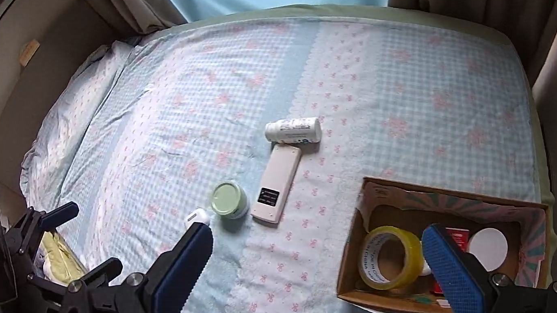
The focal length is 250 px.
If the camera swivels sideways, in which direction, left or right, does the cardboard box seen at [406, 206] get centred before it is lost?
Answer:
Right.
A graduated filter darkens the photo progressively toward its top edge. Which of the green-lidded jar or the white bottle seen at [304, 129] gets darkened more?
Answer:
The white bottle.
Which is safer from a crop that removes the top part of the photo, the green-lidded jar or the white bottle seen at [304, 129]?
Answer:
The green-lidded jar.
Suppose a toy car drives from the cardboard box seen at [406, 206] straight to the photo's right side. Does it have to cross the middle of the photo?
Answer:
No.
